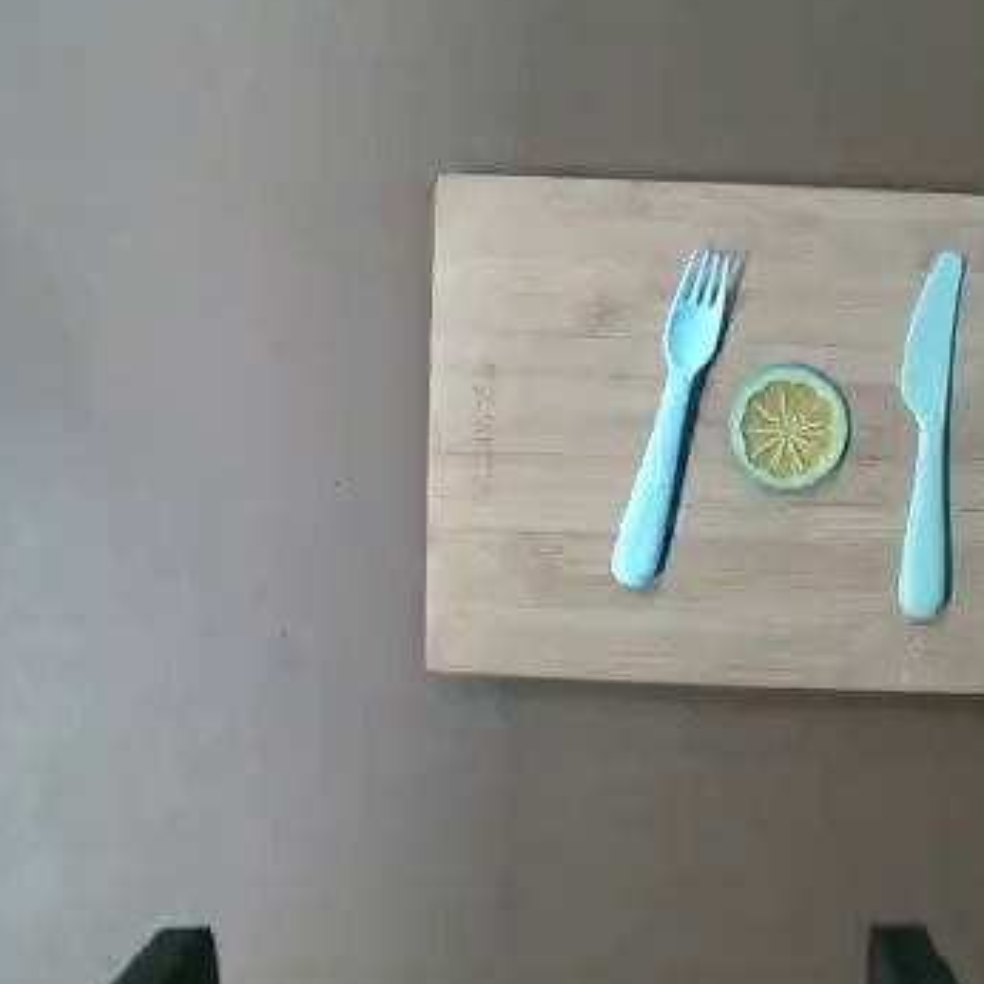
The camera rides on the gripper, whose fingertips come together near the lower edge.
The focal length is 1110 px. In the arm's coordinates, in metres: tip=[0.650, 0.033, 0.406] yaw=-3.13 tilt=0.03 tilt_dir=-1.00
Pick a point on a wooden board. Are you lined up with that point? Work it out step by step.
Wooden board: at (521, 578)
Going straight down, the gripper lands at: (609, 588)
Offset right in the picture ≈ -0.044 m
Offset up in the picture ≈ 0.006 m
Picture right, in the arm's axes = (cos(yaw), sin(yaw)) = (cos(-3.13), sin(-3.13)) = (-1.000, -0.012)
Picture up, in the arm's axes = (-sin(yaw), cos(yaw)) = (0.012, -1.000)
Move = offset right · picture right + offset up · picture up = -0.044 · (-1.000, -0.012) + 0.006 · (0.012, -1.000) = (0.044, -0.005) m
New position = tip + move = (0.650, 0.033) + (0.044, -0.005) = (0.694, 0.028) m
Distance to move = √(0.044² + (-0.005)²) = 0.044 m
Lined up (within 0.02 m)? 0.044 ≥ 0.02, so no
